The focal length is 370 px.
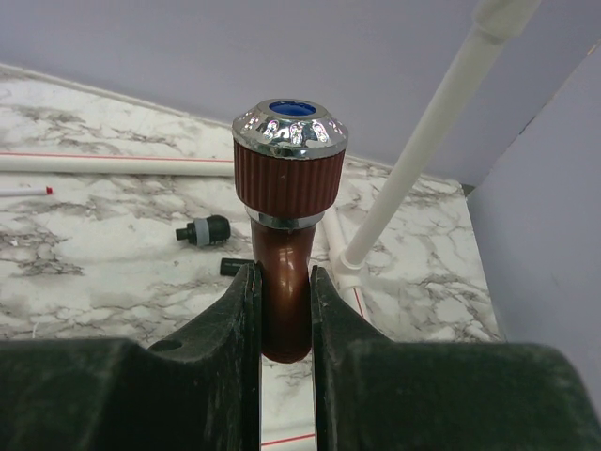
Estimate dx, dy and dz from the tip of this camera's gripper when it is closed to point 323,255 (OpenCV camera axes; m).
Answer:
(0.035, 0.019, 0.381)

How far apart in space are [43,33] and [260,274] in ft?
2.19

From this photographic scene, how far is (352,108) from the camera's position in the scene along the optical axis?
0.62m

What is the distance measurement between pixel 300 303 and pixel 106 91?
656mm

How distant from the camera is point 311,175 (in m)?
0.11

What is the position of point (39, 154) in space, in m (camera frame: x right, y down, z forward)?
(-0.355, -0.099, 0.490)

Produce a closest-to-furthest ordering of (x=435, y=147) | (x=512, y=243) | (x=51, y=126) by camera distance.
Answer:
(x=435, y=147) → (x=51, y=126) → (x=512, y=243)

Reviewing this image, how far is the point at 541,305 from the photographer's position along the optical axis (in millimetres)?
513

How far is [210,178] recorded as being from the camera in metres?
0.56

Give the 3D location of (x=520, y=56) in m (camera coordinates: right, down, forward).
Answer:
(0.318, -0.250, 0.532)

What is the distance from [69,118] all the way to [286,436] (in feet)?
1.81

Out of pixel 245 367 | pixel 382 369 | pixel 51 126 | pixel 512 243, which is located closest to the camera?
pixel 382 369

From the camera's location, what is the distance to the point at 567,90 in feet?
1.80

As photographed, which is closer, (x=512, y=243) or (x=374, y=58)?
(x=374, y=58)

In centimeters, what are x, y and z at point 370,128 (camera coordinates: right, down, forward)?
(11.7, -17.5, 64.5)

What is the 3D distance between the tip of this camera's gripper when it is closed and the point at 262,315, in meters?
0.03

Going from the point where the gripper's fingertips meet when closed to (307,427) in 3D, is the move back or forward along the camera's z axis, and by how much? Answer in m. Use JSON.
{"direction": "forward", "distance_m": 0.237}

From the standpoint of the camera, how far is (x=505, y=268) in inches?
23.52

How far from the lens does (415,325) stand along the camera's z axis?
0.49 m

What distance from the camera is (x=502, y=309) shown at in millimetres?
579

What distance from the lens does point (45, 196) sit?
1.557 ft

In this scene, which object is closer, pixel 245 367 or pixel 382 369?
pixel 382 369

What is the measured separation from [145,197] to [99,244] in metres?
0.09

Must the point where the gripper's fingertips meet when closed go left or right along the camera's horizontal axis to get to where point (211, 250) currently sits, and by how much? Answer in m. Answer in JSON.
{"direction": "left", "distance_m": 0.115}

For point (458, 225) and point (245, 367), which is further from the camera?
point (458, 225)

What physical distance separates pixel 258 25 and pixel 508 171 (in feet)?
1.58
